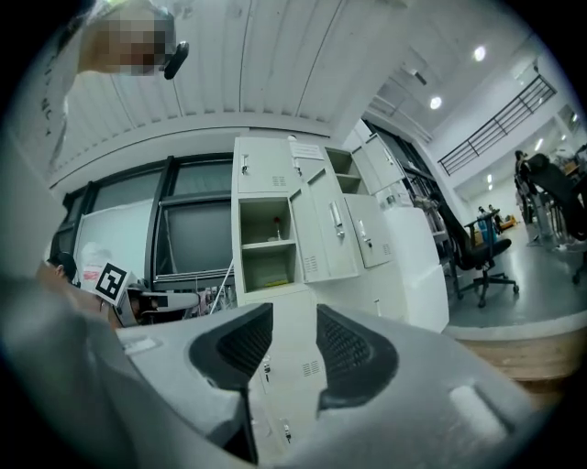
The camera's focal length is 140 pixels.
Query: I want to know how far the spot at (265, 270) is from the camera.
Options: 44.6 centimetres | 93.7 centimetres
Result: 93.7 centimetres
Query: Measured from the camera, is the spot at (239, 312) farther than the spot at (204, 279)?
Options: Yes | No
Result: No
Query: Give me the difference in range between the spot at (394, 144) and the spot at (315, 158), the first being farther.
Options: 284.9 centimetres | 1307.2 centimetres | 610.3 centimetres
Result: 284.9 centimetres
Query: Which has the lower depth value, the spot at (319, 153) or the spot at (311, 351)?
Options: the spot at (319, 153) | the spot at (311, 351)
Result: the spot at (311, 351)
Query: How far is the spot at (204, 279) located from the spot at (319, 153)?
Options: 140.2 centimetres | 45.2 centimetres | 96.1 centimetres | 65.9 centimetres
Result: 140.2 centimetres
